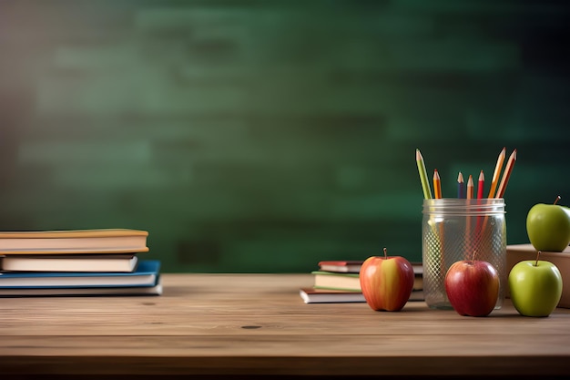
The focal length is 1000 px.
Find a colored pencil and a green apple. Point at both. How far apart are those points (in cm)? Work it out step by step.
Colored pencil: at (422, 175), depth ≈ 144.2 cm
Green apple: at (535, 287), depth ≈ 133.0 cm
Difference in the image plane ≈ 20.3 cm
Depth difference = 144.2 - 133.0 = 11.2 cm
Distance = sqrt(difference in the image plane^2 + depth difference^2) = sqrt(20.3^2 + 11.2^2) = 23.2 cm
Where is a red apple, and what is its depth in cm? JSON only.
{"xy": [386, 282], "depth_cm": 137.0}
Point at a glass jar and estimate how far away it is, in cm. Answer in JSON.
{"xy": [461, 241], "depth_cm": 142.6}
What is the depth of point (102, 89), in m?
1.798
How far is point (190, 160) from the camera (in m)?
1.805
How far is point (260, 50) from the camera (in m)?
1.811
